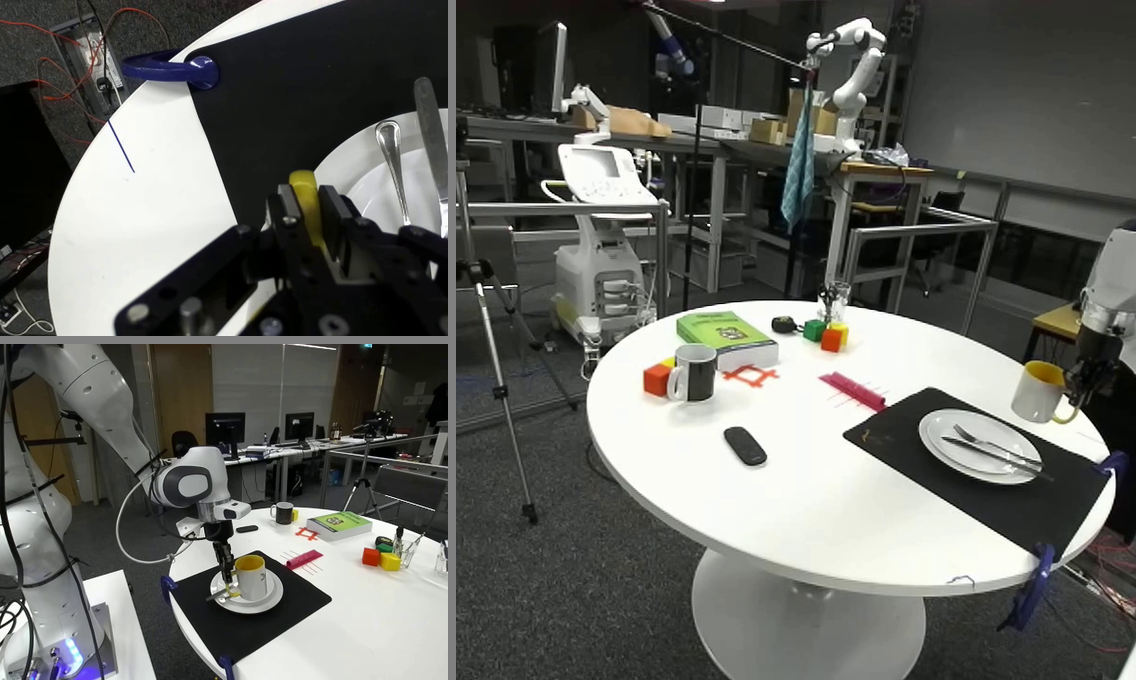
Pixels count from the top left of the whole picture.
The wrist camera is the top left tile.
I want to know how far the black rectangular mat at (324,70) is from the camera. Give it in centimeters. A rough figure will do.
Answer: approximately 28 centimeters
I want to know how far pixel (317,319) is from the camera. Give it in centimeters. A rough figure will do.
Answer: approximately 7 centimeters
I want to know how far pixel (164,17) is from the camera. Give it in centimeters. A rough figure will do.
Answer: approximately 101 centimeters
